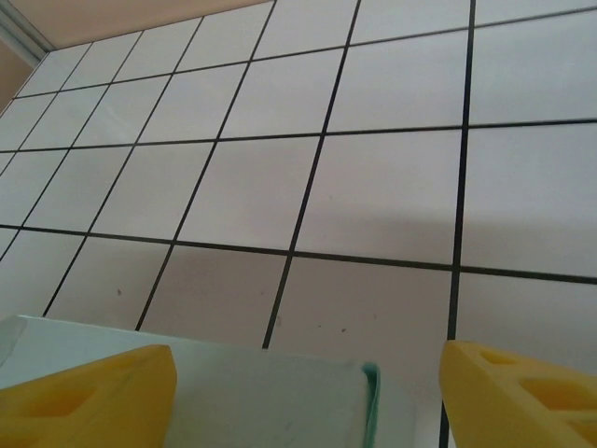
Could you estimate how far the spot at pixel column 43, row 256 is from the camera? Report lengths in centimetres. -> roughly 33.0cm
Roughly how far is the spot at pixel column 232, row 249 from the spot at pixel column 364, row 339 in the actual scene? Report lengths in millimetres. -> roughly 111mm
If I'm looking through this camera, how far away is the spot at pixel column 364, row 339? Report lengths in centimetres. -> roughly 19.9cm
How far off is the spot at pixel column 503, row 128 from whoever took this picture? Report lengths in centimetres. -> roughly 23.1cm
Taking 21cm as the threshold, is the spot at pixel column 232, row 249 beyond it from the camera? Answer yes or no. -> yes
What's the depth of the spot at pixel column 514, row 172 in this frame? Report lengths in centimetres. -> roughly 21.4cm
